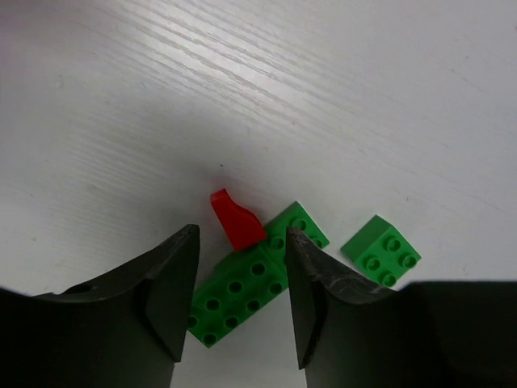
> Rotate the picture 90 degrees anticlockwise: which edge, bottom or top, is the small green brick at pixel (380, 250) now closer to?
top
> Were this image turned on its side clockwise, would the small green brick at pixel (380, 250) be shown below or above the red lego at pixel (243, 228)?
below
